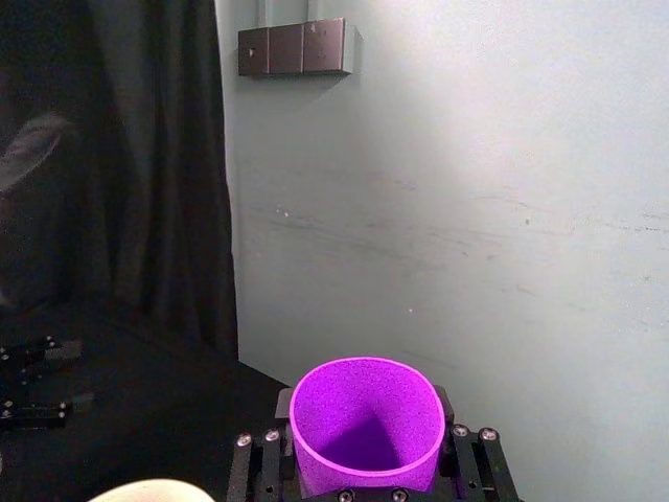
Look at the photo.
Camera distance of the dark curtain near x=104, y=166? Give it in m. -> 0.857
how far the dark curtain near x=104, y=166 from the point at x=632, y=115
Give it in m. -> 0.939
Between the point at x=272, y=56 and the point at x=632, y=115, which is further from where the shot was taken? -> point at x=272, y=56
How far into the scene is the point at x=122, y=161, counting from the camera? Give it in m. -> 0.878
